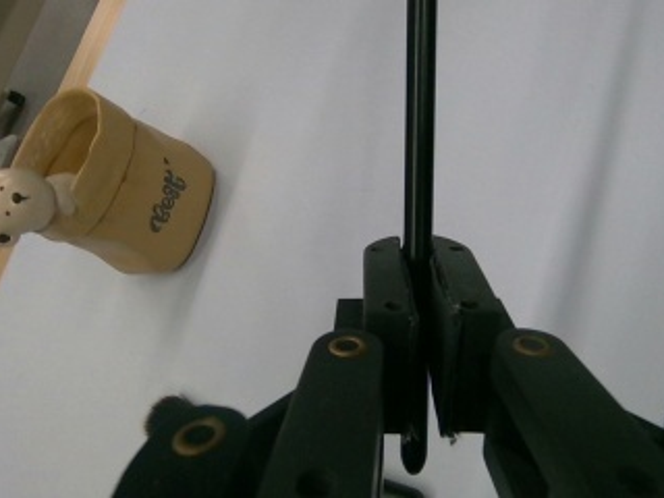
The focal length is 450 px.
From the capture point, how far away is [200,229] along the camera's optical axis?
0.894ft

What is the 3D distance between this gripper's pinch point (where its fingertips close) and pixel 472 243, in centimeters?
8.8

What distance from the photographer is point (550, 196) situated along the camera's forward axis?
0.178 metres

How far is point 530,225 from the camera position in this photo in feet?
0.587

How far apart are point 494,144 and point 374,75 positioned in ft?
0.271

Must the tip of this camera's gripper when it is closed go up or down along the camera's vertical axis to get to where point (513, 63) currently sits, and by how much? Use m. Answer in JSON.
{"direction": "up", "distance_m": 0.093}

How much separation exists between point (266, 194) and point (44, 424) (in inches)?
8.39

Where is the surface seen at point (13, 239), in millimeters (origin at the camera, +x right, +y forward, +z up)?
(-138, 207, 4)

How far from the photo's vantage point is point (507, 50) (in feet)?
0.673

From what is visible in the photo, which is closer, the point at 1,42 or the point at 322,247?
the point at 322,247

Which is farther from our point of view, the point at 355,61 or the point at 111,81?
the point at 111,81

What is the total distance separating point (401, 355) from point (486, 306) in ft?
0.055

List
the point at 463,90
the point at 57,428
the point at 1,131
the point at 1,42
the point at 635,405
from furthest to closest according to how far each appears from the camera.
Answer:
the point at 1,131
the point at 1,42
the point at 57,428
the point at 463,90
the point at 635,405

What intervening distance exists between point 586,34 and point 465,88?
0.055 metres

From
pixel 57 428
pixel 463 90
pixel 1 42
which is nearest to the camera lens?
pixel 463 90

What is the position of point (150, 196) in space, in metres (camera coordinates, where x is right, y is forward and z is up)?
(-0.094, 0.242, 0.028)

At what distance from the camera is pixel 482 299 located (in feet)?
0.252

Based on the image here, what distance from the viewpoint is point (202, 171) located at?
0.891 ft

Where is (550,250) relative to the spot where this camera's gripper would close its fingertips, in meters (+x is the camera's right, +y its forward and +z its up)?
(0.068, 0.060, 0.007)

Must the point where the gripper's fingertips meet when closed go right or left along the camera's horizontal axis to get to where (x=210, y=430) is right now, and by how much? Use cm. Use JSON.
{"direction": "left", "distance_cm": 3.4}

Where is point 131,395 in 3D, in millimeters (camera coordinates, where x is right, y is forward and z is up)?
(-116, 272, -85)

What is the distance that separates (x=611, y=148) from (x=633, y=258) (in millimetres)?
46

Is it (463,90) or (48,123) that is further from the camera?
(48,123)

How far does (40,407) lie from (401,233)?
27.3 centimetres

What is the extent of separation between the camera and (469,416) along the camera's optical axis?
0.253 ft

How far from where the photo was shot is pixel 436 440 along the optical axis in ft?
0.578

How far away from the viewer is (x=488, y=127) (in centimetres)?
20.0
